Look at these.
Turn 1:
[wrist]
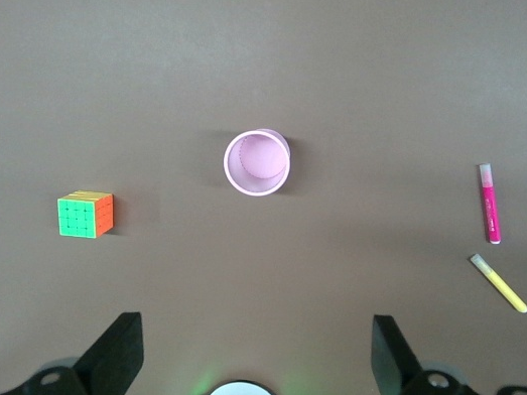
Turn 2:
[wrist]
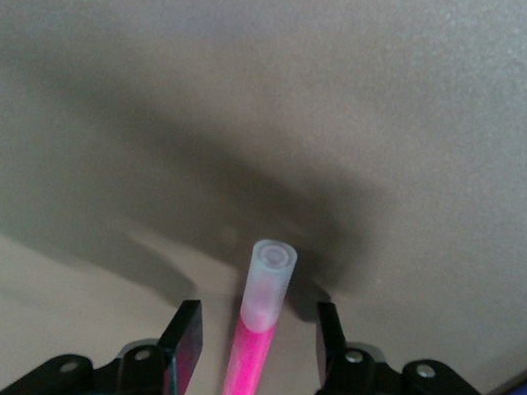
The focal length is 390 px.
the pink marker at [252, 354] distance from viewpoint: 15.9 cm
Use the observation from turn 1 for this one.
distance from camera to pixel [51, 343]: 75.3 cm
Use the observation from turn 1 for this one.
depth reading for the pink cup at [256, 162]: 62.0 cm
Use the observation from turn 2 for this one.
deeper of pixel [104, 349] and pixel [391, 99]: pixel [104, 349]
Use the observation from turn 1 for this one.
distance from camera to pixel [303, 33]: 57.2 cm
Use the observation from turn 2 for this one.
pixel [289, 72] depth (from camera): 9.9 cm
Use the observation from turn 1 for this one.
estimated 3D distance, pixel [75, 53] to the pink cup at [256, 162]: 33.1 cm
